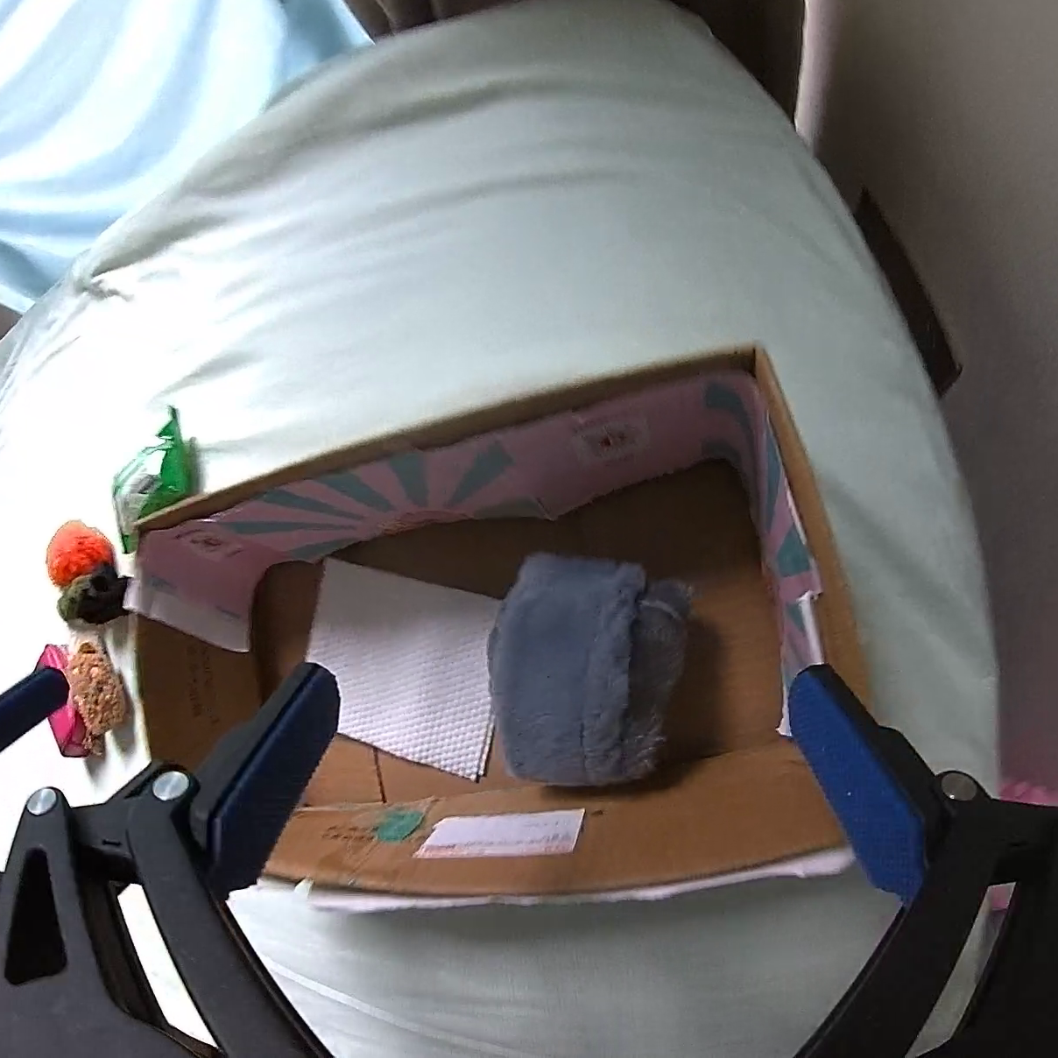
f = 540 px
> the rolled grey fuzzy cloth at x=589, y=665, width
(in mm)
69mm.
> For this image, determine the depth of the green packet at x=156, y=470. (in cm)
29.2cm.
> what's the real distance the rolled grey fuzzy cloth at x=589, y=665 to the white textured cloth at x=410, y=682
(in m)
0.112m.
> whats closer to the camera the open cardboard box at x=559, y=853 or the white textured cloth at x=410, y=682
The open cardboard box.
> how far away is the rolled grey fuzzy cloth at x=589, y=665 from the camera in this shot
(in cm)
17.9cm.
